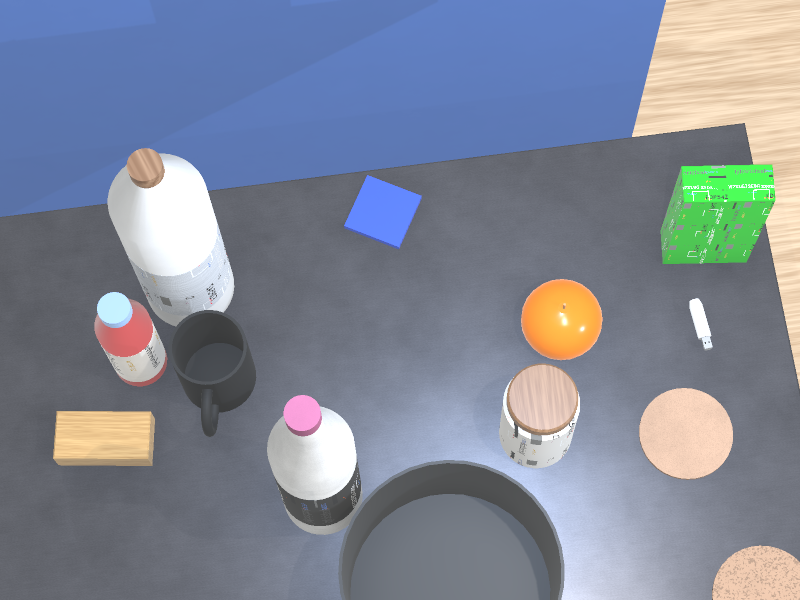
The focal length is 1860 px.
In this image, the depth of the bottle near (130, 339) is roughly 1.70 m.
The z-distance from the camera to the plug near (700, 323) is 1.82 m.
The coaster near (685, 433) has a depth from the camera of 1.79 m.
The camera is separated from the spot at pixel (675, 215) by 1.75 m.
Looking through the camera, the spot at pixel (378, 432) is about 1.80 m away.
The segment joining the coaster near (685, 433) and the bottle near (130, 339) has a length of 0.54 m.
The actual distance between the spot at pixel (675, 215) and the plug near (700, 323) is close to 0.13 m.
